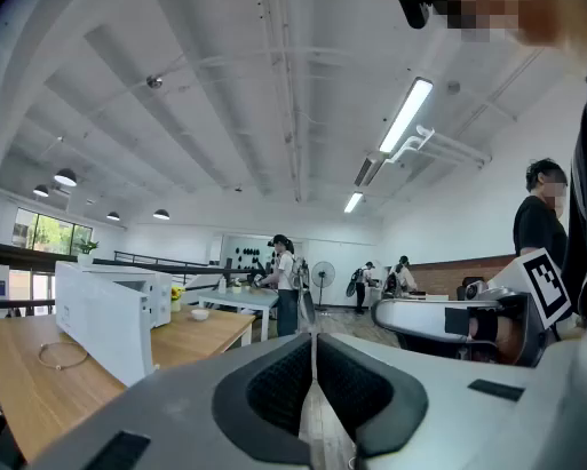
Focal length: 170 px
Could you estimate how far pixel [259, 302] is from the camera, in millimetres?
1626mm
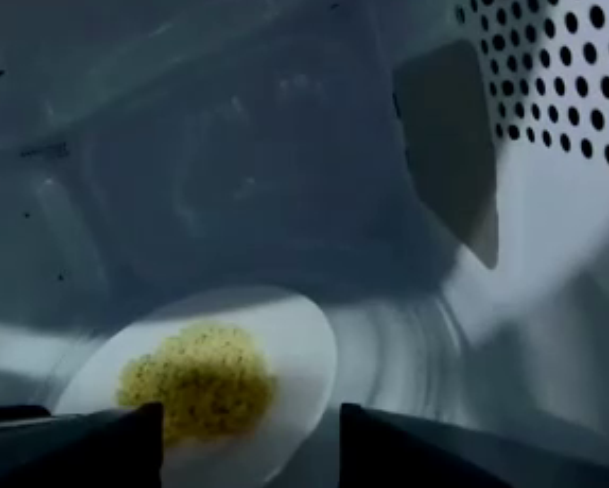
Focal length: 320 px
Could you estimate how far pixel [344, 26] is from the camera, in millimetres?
206mm
